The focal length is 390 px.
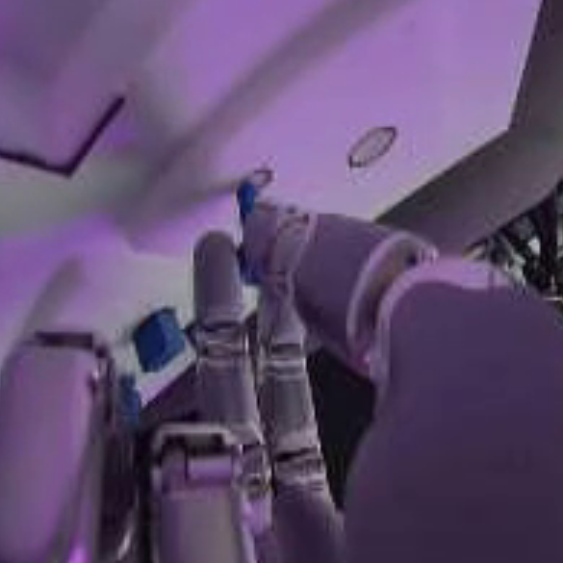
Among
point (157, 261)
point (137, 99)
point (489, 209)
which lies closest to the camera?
point (137, 99)

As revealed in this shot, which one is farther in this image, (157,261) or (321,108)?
(157,261)

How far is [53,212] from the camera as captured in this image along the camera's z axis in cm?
10.3

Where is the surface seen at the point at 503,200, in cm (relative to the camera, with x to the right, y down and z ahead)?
(25.5, -8.6, 40.9)

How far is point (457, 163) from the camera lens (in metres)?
0.245

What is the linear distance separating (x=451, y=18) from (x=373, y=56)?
30 millimetres

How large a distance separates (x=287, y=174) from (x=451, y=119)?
3.57 inches

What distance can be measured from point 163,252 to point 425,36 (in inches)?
4.41

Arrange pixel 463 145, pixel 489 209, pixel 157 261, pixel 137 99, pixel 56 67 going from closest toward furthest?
pixel 56 67, pixel 137 99, pixel 157 261, pixel 463 145, pixel 489 209

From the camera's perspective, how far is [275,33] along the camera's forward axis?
9.3 centimetres

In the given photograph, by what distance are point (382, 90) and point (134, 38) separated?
9.5 centimetres

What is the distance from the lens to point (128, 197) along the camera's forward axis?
11.7 cm

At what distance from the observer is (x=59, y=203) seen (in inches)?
4.00

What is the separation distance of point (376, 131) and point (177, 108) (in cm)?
8.1

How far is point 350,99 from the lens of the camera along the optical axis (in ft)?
0.416

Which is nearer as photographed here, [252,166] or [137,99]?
[137,99]

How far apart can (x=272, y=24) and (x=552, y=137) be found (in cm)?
31.0

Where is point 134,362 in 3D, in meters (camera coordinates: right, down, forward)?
(-0.085, 0.034, 0.216)

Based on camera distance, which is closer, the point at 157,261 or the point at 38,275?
the point at 38,275

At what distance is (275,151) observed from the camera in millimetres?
129

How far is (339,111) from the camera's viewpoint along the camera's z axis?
0.129 metres

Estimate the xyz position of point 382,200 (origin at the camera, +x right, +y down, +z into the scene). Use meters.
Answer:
(0.059, -0.040, 0.226)

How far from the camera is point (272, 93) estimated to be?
0.108 metres
